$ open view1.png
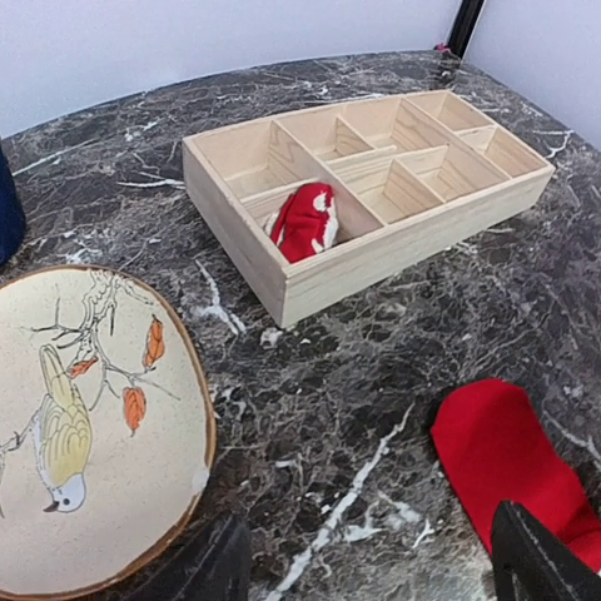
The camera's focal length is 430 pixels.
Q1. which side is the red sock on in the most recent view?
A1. right

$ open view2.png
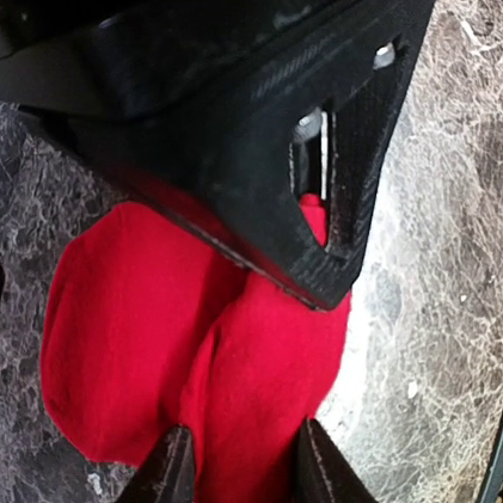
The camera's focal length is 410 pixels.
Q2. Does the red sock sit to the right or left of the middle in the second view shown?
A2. left

